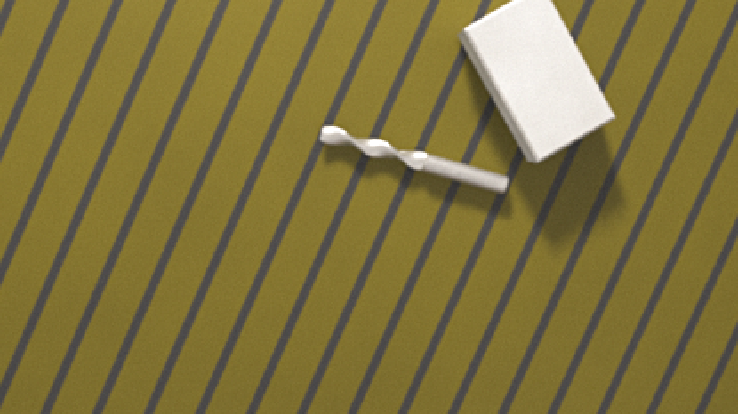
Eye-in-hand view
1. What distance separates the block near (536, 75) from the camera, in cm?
38.7 centimeters
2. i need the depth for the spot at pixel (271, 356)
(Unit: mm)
416 millimeters
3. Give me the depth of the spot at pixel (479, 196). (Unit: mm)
414 millimeters
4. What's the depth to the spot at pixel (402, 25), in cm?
40.7 centimeters
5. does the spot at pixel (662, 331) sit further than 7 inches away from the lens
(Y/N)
Y
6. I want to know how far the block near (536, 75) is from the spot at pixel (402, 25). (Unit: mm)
64 millimeters
